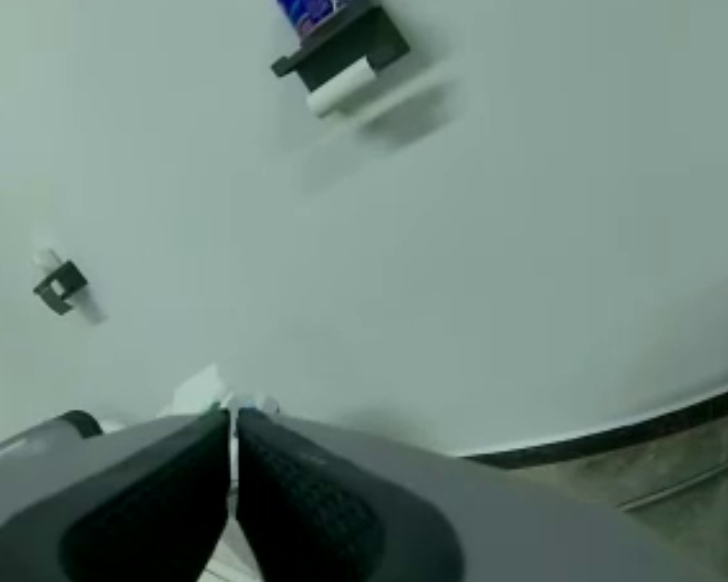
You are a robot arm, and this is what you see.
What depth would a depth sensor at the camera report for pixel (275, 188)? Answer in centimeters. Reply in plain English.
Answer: Approximately 70.2 cm.
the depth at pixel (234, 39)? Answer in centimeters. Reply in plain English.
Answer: It's about 53.4 cm away.
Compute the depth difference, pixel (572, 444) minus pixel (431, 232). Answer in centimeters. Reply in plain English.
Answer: Pixel (572, 444) sits 25.2 cm further back.
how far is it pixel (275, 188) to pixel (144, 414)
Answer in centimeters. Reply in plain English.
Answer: I get 131.4 cm.
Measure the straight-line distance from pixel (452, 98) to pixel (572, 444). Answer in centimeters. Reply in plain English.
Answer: Roughly 85.7 cm.
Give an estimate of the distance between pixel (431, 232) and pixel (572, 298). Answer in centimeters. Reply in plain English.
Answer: ~29.4 cm
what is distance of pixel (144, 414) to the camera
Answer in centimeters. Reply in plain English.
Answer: I'd estimate 148.0 cm.
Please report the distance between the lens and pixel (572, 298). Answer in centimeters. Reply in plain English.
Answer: It's 72.9 cm away.
